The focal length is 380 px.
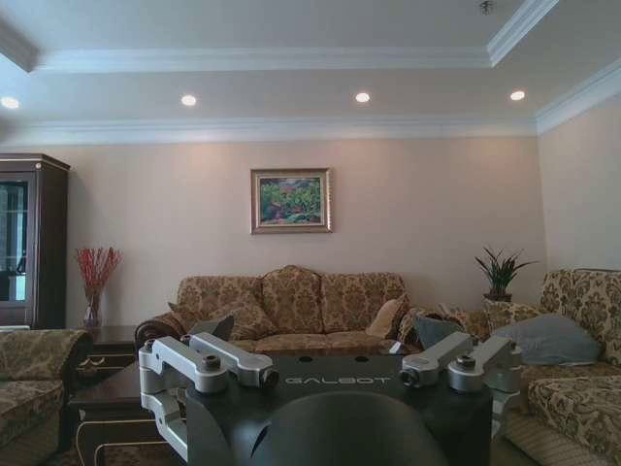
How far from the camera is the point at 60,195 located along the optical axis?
3465mm

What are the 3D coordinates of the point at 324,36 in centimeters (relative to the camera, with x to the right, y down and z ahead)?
(12.9, -139.0, 262.7)

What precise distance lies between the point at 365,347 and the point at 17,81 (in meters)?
3.224

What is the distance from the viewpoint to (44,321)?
316.6cm

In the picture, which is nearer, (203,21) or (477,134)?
(203,21)

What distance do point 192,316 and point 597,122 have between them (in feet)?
11.835

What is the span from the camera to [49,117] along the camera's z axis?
3540 mm

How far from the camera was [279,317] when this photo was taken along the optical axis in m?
3.248

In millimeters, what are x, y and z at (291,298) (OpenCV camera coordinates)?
(-126, 548, 3296)

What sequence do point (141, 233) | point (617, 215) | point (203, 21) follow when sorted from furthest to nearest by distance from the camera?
point (141, 233)
point (617, 215)
point (203, 21)

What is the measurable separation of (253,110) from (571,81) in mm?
2739

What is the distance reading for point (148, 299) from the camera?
3551mm

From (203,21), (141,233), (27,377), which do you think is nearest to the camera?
(27,377)

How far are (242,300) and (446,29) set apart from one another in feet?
8.390

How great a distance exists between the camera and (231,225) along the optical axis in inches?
143.21

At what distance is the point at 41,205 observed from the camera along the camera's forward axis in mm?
3190

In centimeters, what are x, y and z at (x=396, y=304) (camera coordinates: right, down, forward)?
(69.7, 53.2, 292.5)

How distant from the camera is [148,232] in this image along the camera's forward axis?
3.600 meters

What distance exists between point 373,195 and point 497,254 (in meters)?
1.351

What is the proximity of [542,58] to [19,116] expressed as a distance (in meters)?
4.455

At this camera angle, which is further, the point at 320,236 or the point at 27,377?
the point at 320,236

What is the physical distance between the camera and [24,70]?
2.657 meters

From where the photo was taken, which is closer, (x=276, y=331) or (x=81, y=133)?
(x=276, y=331)
